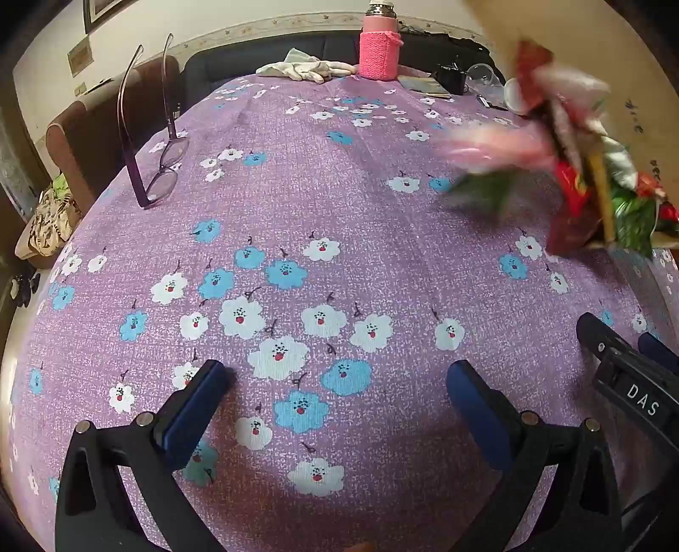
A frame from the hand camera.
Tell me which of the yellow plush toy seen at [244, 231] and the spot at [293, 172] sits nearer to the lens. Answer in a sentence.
I can't see the yellow plush toy here.
Need the closer of the spot at [336, 446] and the purple flowered cloth seen at [296, 212] to the camera. Answer in a sentence.
That's the spot at [336, 446].
Estimate the camera's range to the spot at [187, 106]. Answer in a sentence.
It's roughly 40.1 inches from the lens.
In this image, which is closer: the spot at [247, 237] or the spot at [292, 143]? Tell me briefly.
The spot at [247, 237], I think.
